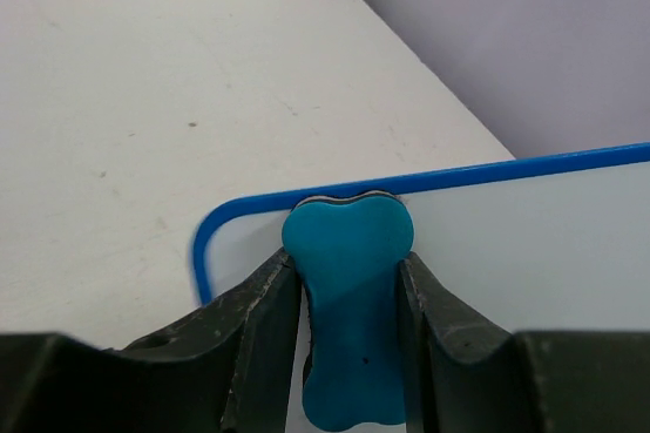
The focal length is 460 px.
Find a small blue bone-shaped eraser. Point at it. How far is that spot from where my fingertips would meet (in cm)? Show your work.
Where the fingertips would meet: at (349, 260), depth ≈ 14.9 cm
Small blue bone-shaped eraser: at (347, 244), depth ≈ 13.2 cm
Forward = object depth - fingertip depth = 13.2 - 14.9 = -1.7 cm
Right of the fingertips ≈ 0.0 cm
Down from the fingertips ≈ -0.6 cm
Total distance = sqrt(forward^2 + right^2 + down^2) = sqrt((-1.7)^2 + 0.0^2 + (-0.6)^2) = 1.8 cm
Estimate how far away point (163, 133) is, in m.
0.414
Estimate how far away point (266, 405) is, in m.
0.098
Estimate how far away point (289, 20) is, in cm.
60.9
